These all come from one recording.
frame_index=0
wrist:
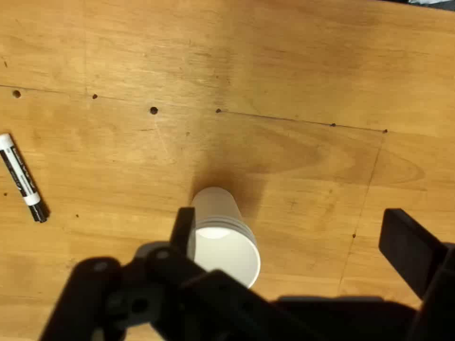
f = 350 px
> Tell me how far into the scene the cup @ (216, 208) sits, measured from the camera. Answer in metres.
0.38 m
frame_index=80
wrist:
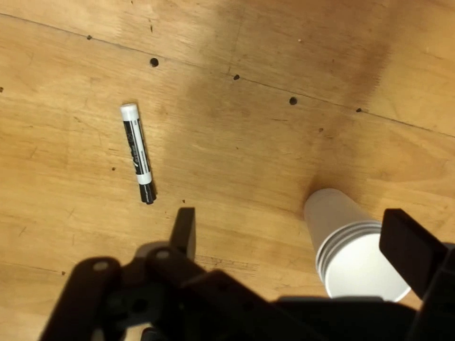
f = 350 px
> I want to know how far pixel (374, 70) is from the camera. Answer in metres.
0.39 m
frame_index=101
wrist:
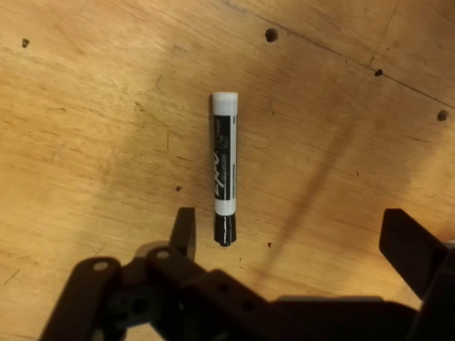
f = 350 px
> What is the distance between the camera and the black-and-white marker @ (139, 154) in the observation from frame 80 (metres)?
0.39 m
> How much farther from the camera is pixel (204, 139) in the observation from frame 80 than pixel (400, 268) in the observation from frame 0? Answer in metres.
0.26 m
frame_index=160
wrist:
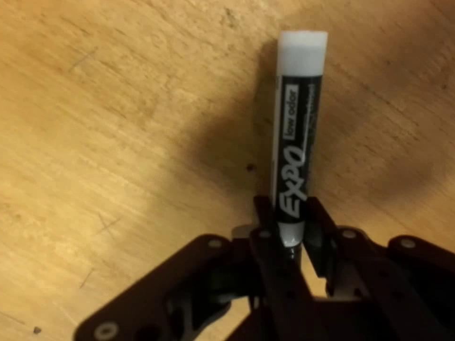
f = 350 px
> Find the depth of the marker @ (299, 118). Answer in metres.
0.14 m
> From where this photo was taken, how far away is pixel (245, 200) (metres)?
0.18 m
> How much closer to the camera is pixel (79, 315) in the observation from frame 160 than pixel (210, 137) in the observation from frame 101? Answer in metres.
0.06 m
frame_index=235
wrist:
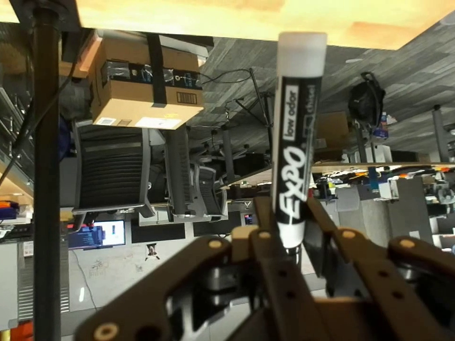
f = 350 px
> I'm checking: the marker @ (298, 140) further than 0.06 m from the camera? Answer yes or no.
yes
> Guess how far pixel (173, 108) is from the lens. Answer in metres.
1.12 m
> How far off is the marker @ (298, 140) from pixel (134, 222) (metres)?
4.16 m
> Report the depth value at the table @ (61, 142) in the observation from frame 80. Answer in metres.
0.40 m
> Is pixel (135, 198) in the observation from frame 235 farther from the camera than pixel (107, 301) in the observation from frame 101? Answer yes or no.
yes
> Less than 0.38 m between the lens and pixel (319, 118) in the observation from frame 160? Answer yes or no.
yes
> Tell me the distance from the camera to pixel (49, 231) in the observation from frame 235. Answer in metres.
0.38 m
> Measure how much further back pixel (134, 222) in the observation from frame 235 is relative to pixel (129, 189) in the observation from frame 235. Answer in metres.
2.22 m
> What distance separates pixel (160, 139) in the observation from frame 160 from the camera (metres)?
0.17 m
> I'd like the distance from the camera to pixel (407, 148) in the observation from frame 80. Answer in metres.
0.42 m
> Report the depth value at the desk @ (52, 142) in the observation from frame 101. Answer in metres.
0.25 m
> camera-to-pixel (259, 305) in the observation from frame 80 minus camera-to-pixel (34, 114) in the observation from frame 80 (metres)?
-0.30 m
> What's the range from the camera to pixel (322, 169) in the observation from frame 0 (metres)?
0.46 m
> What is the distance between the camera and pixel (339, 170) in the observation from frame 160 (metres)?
0.17 m
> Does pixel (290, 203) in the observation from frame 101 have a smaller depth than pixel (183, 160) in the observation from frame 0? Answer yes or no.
yes
